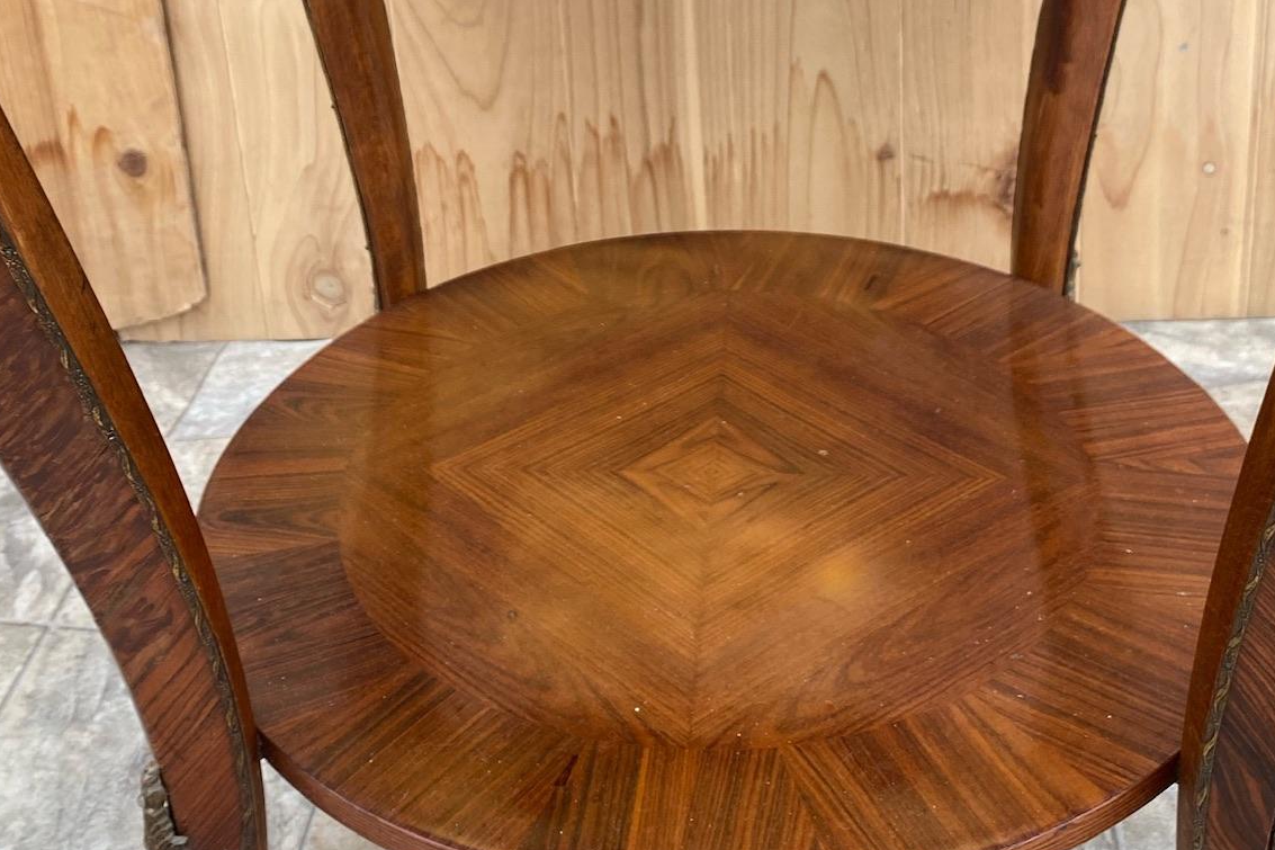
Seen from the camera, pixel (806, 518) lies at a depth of 85.5 cm.
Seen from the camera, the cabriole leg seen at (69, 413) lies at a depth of 67.2 cm.
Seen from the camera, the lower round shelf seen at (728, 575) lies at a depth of 82.9 cm.
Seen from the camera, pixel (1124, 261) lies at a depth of 120.8 cm.
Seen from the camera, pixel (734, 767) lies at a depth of 74.2 cm.
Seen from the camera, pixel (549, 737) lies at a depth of 75.8 cm.
